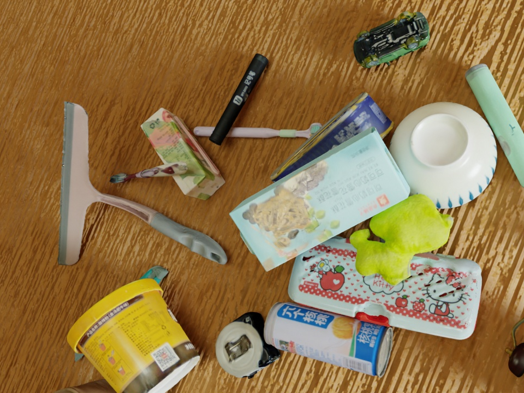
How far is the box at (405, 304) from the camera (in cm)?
52.9
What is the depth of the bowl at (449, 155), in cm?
53.2
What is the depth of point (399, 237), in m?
0.491
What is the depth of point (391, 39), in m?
0.574
